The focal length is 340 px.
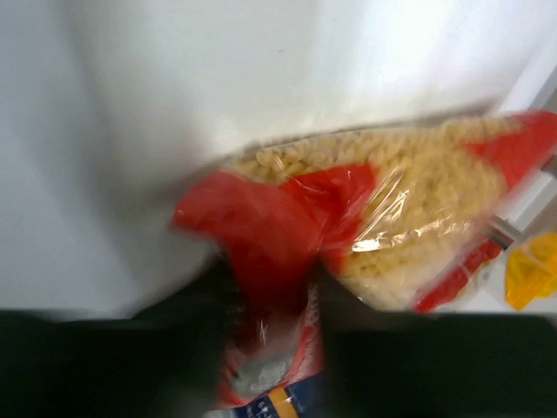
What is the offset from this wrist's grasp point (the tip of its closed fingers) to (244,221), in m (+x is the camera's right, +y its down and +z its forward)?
(-0.008, -0.014, -0.040)

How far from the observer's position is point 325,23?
106mm

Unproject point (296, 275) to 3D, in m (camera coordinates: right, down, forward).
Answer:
(0.003, 0.024, 0.117)

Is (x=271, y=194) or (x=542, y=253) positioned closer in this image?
(x=271, y=194)

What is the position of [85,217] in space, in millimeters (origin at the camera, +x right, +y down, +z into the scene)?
(-62, 3, 104)

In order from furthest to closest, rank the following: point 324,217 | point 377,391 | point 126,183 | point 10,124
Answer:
point 324,217
point 126,183
point 10,124
point 377,391

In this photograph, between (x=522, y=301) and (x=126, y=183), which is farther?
(x=522, y=301)

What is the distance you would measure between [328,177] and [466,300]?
17.31 inches

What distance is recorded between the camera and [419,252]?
0.559 ft

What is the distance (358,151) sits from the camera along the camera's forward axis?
0.139 metres

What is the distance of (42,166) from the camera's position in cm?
8.7

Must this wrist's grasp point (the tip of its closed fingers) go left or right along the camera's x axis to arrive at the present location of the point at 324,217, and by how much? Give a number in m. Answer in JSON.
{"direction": "right", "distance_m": 0.020}

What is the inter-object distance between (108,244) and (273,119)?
0.235 feet

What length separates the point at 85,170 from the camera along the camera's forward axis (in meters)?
0.094

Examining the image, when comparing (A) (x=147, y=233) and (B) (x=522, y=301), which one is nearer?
(A) (x=147, y=233)

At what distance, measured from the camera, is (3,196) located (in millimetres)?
87

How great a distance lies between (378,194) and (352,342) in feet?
0.350

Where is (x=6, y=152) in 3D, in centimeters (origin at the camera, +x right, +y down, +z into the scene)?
(-6.7, -1.3, 8.1)

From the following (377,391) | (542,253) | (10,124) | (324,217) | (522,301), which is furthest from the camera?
(522,301)

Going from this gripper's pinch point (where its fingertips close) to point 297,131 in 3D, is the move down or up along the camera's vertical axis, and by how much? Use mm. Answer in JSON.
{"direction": "up", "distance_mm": 48}

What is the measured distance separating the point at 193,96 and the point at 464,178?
0.450 ft

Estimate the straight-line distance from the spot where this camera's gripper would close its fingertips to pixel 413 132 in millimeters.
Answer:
86

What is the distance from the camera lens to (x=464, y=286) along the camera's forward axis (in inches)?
16.90

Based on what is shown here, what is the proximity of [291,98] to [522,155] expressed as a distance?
0.480 ft

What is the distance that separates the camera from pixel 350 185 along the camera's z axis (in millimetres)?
131

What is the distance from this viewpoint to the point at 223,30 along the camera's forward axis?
9.0 centimetres
